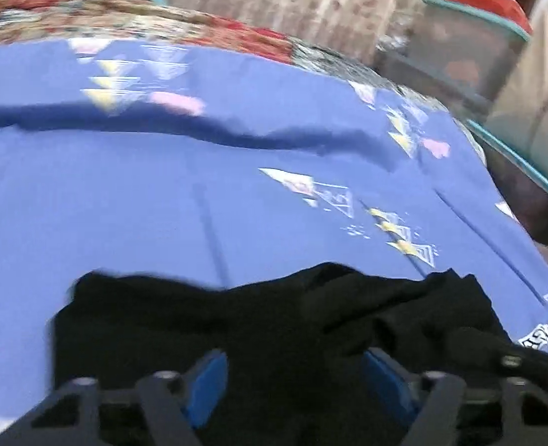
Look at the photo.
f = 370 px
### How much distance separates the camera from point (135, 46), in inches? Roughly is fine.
22in.

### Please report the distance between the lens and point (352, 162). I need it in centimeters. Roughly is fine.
67cm.

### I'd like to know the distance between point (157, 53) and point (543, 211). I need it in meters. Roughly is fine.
0.88m.

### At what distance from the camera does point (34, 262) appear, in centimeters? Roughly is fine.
26cm.

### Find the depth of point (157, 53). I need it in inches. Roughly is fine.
22in.

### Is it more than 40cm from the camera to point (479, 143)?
Yes.

